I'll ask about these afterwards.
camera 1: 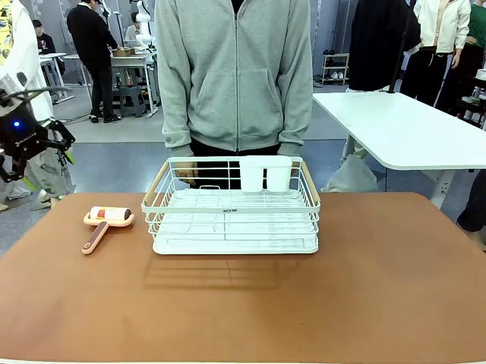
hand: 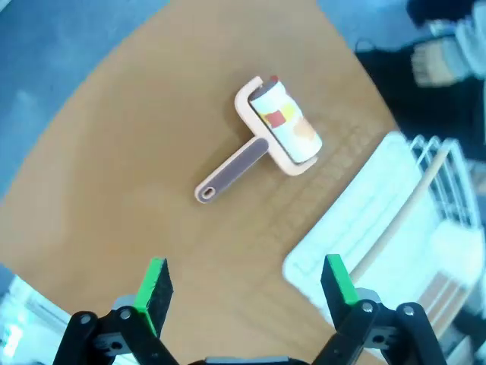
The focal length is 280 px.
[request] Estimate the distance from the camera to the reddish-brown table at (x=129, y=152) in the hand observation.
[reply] About 314 mm.
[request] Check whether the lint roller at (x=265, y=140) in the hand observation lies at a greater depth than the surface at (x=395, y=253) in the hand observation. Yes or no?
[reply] No.
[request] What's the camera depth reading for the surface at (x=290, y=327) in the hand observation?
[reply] About 456 mm.
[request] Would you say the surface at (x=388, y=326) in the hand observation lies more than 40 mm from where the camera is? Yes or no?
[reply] Yes.
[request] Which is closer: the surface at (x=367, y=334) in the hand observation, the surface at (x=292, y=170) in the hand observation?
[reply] The surface at (x=367, y=334) in the hand observation.
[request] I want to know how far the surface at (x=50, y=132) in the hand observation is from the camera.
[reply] About 275 mm.
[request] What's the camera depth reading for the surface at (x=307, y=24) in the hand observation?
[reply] About 344 mm.
